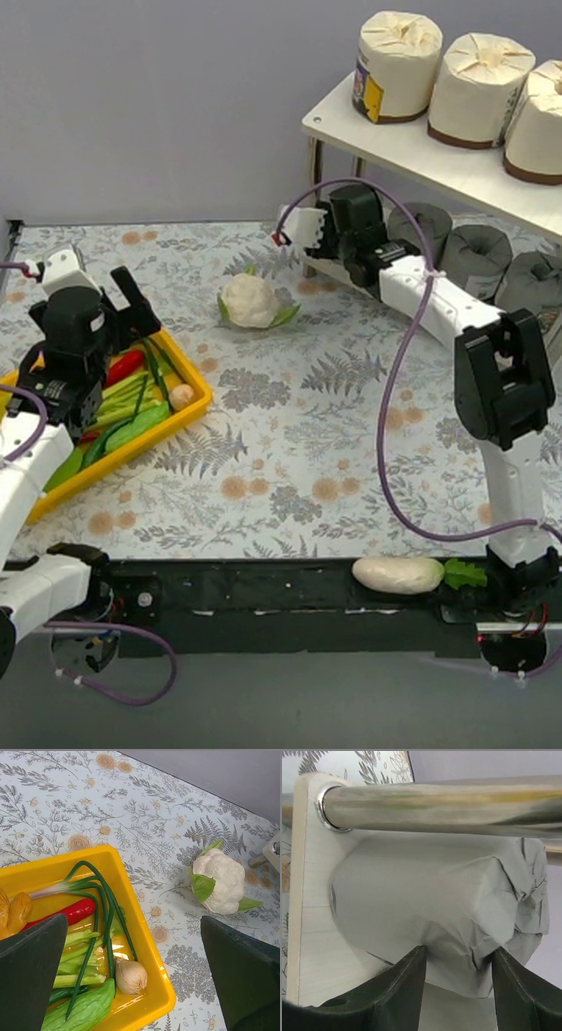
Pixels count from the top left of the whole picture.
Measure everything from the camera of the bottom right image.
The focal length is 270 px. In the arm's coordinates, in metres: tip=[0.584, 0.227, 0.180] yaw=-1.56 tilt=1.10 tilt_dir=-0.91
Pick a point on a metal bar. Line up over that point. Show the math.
Metal bar: at (502, 804)
Going straight down, the gripper lands at: (304, 907)
Gap right in the image ~ -0.011 m (measured parallel to the ground, though from here the point appears right of the landing spot)
Gap up in the image ~ 0.072 m
Image right, in the arm's axes = (cos(yaw), sin(yaw)) = (cos(-1.56), sin(-1.56)) = (0.011, -1.000)
Image up, in the arm's axes = (-sin(yaw), cos(yaw)) = (1.000, 0.011)
Move = gap right * image right + gap up * image up = -0.011 * (0.011, -1.000) + 0.072 * (1.000, 0.011) = (0.072, 0.012) m
Target = tip + move = (0.584, 0.227) + (0.072, 0.012) = (0.656, 0.239) m
Distance to move = sqrt(0.072**2 + 0.012**2) = 0.073 m
Lined up to begin with (within 0.02 m)? 0.073 >= 0.02, so no
